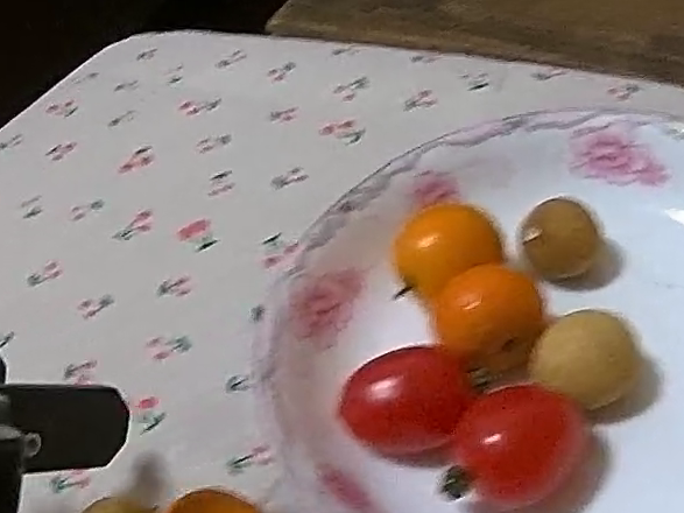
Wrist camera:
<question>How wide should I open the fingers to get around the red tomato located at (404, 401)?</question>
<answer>It's about 3.5 centimeters across.</answer>
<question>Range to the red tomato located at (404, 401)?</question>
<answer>It's about 22.8 centimeters away.</answer>
